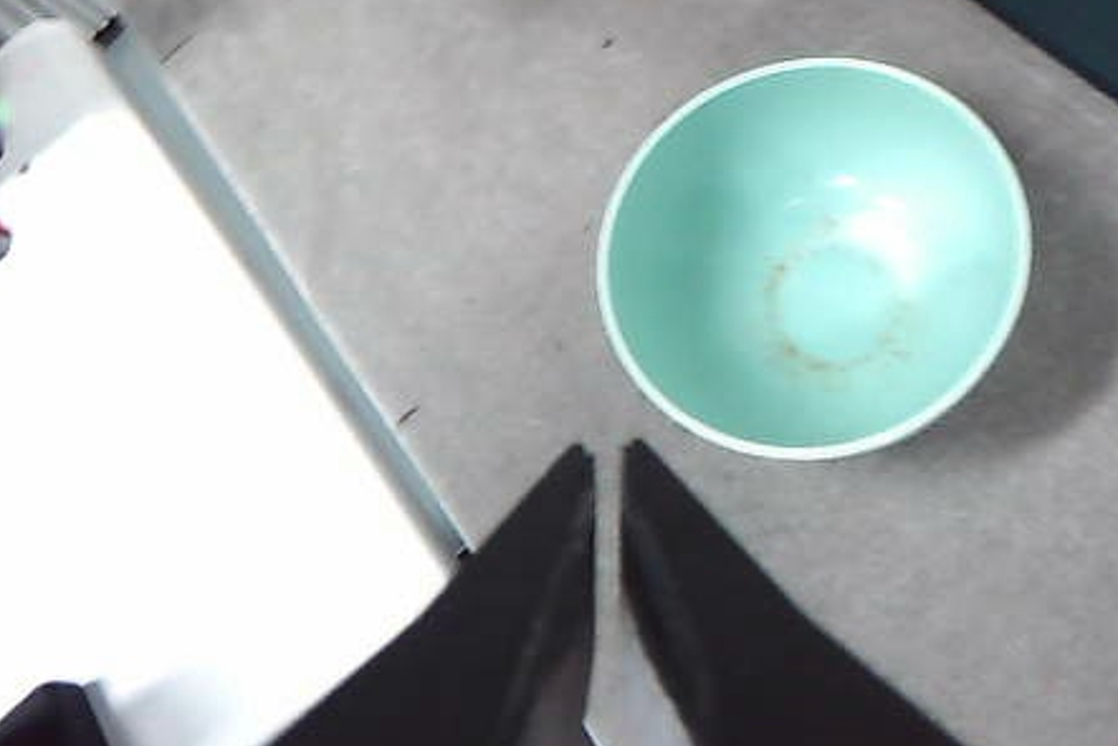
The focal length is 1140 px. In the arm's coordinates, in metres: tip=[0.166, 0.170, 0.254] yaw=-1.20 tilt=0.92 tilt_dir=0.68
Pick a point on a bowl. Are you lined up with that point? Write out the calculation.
Bowl: at (815, 251)
Spot straight below the gripper: (906, 691)
Offset right in the picture ≈ -0.012 m
Offset up in the picture ≈ 0.132 m
Picture right, in the arm's axes = (cos(yaw), sin(yaw)) = (cos(-1.20), sin(-1.20)) = (0.362, -0.932)
Picture up, in the arm's axes = (-sin(yaw), cos(yaw)) = (0.932, 0.362)
Move = offset right * picture right + offset up * picture up = -0.012 * (0.362, -0.932) + 0.132 * (0.932, 0.362) = (0.119, 0.059) m
Target = tip + move = (0.166, 0.170) + (0.119, 0.059) = (0.285, 0.229) m
Length of the move = sqrt(0.119^2 + 0.059^2) = 0.133 m
Lined up (within 0.02 m)? 0.133 >= 0.02, so no
